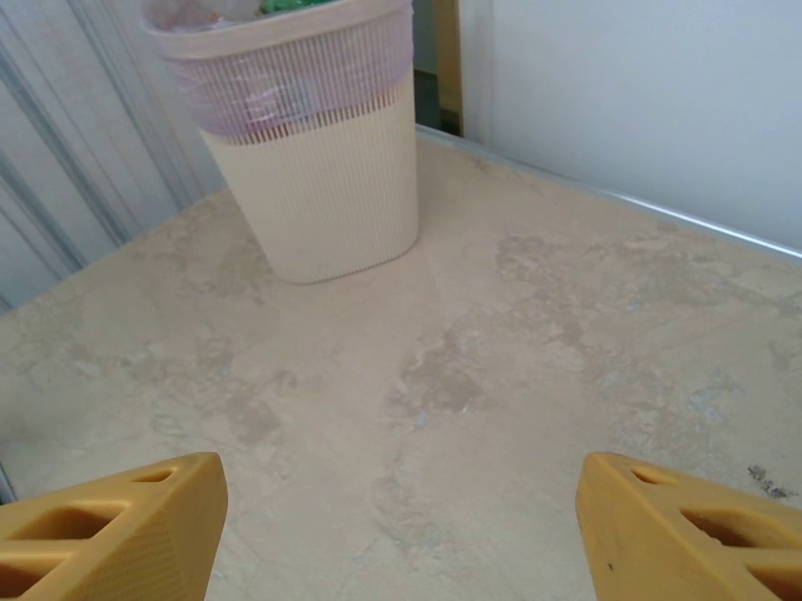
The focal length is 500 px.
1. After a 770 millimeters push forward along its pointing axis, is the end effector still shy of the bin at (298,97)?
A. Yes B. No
B
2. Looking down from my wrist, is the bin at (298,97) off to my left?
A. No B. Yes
B
